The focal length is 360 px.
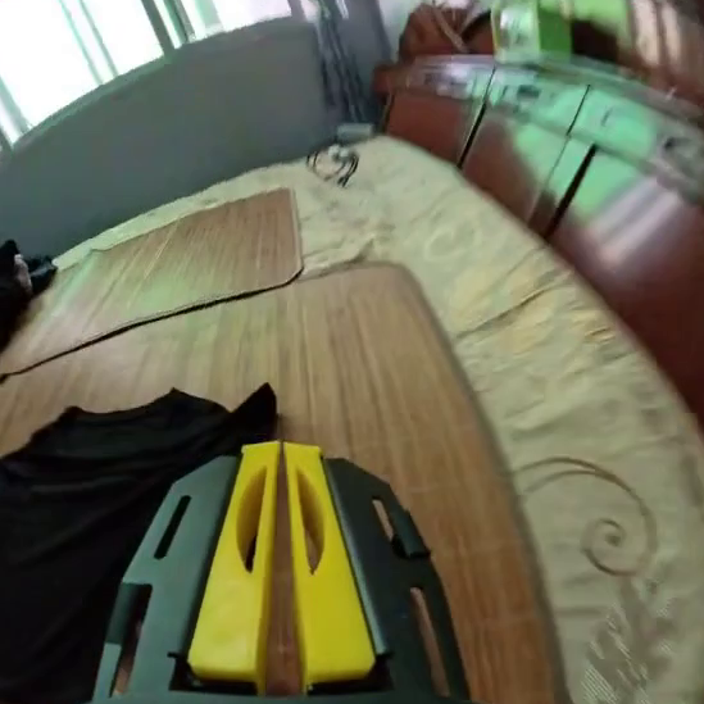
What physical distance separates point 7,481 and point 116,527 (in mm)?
336

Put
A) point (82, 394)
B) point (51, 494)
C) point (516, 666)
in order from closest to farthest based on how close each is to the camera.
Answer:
1. point (516, 666)
2. point (51, 494)
3. point (82, 394)

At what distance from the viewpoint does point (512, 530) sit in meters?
0.32

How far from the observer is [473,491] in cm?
36.2

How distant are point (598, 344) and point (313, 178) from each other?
3.720 ft

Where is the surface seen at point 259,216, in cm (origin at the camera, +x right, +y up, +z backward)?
(-26.9, 43.5, -108.5)

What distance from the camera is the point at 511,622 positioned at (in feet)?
0.82

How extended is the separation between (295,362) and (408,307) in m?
0.22

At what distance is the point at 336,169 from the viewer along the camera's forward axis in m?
1.27

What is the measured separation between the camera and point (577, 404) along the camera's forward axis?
0.39 metres

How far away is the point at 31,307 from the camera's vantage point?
1.02 metres

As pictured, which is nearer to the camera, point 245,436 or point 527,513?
point 527,513

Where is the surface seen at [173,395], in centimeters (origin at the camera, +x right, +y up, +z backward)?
(-28.6, -5.9, -52.7)

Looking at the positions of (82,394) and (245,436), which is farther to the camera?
(82,394)

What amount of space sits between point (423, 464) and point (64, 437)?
60.8cm

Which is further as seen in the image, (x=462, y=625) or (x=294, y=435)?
(x=294, y=435)

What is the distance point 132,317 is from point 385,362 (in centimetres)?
61.4

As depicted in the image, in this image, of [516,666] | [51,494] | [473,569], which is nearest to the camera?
[516,666]

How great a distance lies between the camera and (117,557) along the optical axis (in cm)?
32.0

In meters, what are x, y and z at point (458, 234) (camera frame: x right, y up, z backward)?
(0.212, 0.240, -0.706)

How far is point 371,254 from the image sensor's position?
0.77 metres

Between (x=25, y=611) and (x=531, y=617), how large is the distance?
2.072 feet

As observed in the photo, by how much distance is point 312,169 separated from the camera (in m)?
1.35
